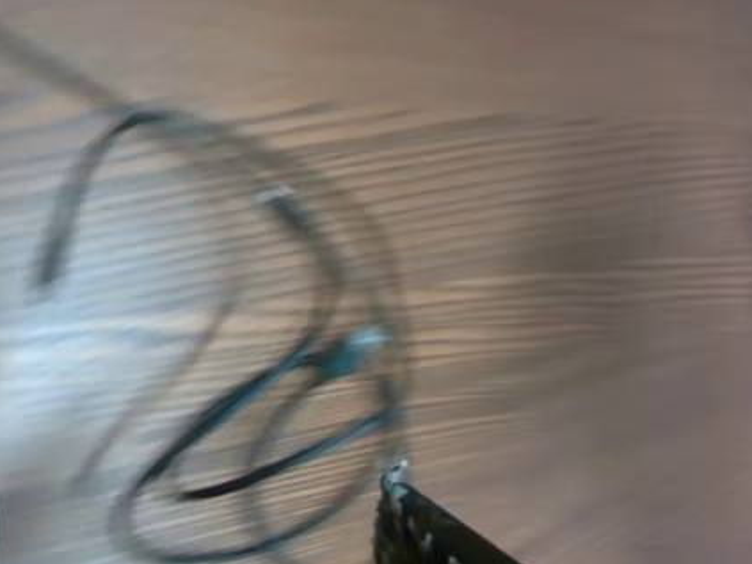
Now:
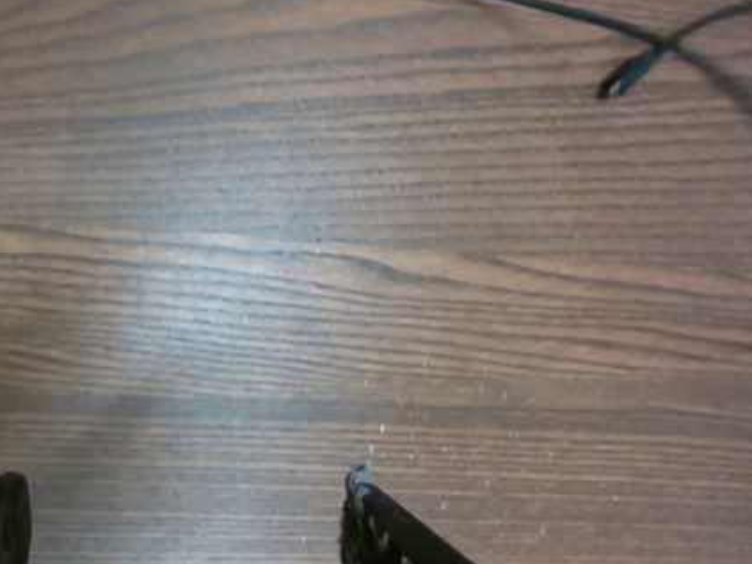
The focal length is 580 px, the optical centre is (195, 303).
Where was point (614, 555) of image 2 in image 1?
hidden
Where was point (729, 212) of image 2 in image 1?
[418, 237]
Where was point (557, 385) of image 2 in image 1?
[316, 406]
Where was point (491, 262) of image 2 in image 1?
[241, 311]
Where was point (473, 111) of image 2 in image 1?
[202, 182]
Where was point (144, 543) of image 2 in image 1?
out of view
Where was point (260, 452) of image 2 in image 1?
[56, 535]
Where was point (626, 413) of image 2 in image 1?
[376, 418]
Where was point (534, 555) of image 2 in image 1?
[326, 563]
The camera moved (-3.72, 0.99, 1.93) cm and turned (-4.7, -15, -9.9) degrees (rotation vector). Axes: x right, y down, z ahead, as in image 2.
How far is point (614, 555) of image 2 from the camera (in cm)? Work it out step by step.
Same point in image 1: hidden, so can't triangulate
Depth ~ 28.4 cm
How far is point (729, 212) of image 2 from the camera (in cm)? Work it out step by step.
Same point in image 1: (418, 237)
Lens distortion: too large to triangulate
Depth ~ 29.8 cm
